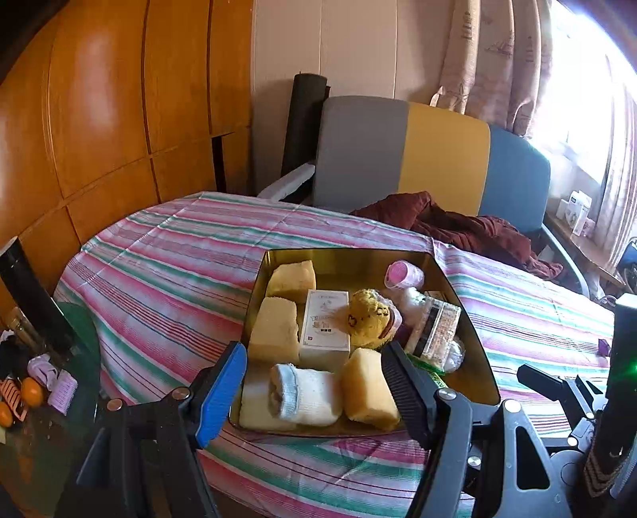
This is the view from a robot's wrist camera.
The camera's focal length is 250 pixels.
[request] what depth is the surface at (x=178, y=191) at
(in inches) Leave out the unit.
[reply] 35.1
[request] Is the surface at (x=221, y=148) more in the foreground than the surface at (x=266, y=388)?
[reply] no
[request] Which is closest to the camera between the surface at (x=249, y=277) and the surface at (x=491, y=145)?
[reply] surface at (x=249, y=277)
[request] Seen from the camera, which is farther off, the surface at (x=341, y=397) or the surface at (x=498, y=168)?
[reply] surface at (x=498, y=168)
